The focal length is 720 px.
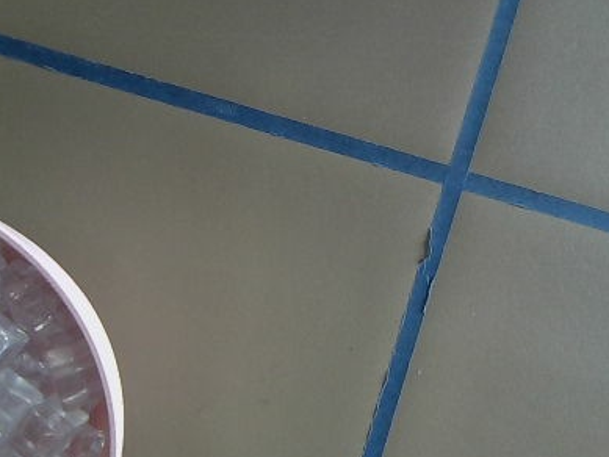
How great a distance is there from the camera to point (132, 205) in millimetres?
373

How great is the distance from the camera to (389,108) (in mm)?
370

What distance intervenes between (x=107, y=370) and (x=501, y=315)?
0.20 meters

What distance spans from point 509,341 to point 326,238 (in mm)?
111

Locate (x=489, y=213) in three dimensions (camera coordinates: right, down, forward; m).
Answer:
(0.096, -0.008, 0.371)

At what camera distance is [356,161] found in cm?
37.1

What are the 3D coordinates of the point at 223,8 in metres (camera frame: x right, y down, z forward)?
(-0.040, -0.109, 0.369)

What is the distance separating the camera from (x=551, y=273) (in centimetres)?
37.2

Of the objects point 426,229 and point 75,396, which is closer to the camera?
point 75,396

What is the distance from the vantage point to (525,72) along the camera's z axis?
0.37 metres

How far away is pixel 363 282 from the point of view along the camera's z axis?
0.37 meters

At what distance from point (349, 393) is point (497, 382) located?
0.256 ft

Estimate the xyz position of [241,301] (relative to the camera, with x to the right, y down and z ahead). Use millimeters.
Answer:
(-32, 38, 374)

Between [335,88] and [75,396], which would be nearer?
[75,396]

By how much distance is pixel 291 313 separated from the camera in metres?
0.37

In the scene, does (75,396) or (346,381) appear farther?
(346,381)

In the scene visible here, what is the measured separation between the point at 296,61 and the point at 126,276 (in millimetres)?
139

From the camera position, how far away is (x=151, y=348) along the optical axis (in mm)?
375

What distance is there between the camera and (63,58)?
1.214ft

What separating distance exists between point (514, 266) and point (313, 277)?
0.343 ft

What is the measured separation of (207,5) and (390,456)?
0.819 ft
